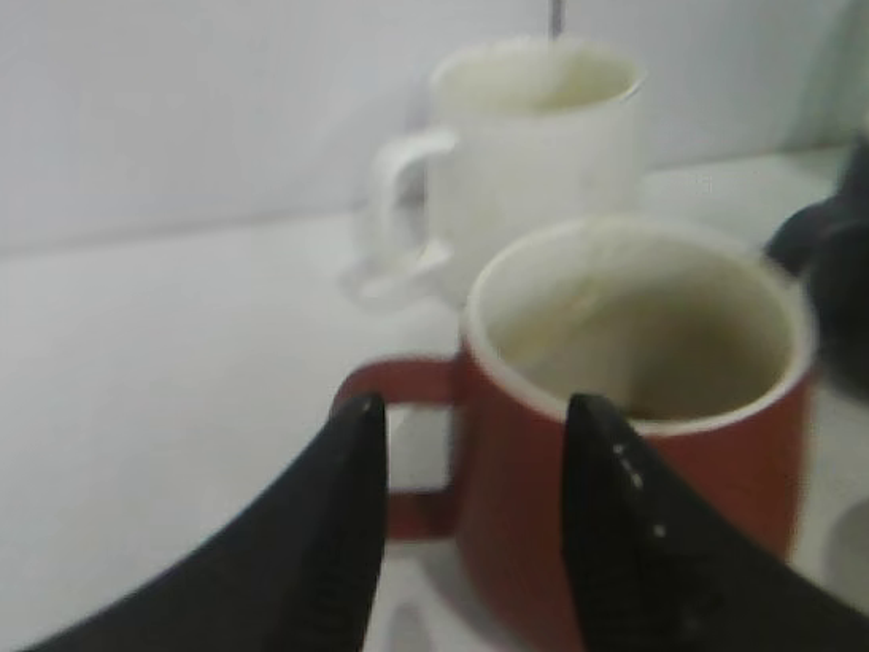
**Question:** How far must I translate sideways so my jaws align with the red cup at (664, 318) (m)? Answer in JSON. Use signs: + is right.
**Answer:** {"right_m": 0.054}

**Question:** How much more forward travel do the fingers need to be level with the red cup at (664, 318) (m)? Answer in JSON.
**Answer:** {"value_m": 0.094}

